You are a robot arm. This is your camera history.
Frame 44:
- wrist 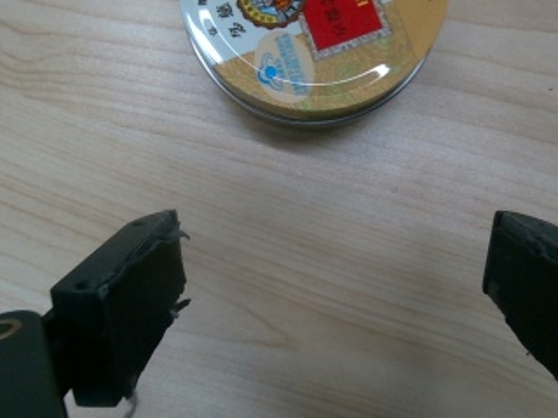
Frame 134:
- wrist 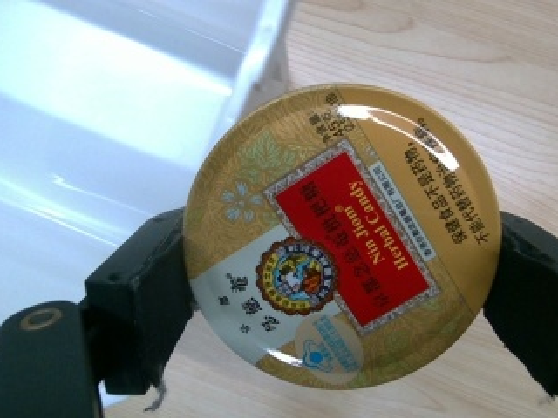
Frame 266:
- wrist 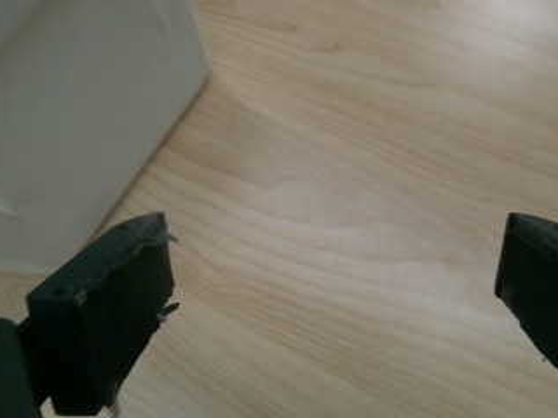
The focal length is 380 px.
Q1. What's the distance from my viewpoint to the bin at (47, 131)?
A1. 156mm

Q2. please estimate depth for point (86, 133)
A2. 174mm

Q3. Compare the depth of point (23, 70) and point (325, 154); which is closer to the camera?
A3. point (23, 70)

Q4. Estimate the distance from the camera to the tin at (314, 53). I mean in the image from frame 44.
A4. 94mm

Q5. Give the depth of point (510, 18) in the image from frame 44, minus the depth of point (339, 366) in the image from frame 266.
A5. -74mm

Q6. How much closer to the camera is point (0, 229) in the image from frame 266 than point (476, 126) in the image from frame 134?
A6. 71mm

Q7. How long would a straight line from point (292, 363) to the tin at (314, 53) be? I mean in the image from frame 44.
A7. 89mm

